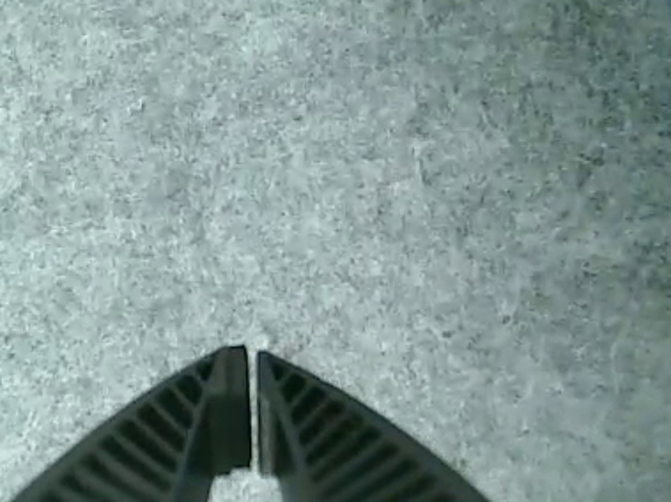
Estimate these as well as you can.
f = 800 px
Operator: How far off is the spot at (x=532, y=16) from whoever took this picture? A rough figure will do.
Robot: 24 cm
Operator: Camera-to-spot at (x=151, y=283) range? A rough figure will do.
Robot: 26 cm
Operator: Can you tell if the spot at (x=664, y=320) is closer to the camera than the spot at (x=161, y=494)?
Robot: No
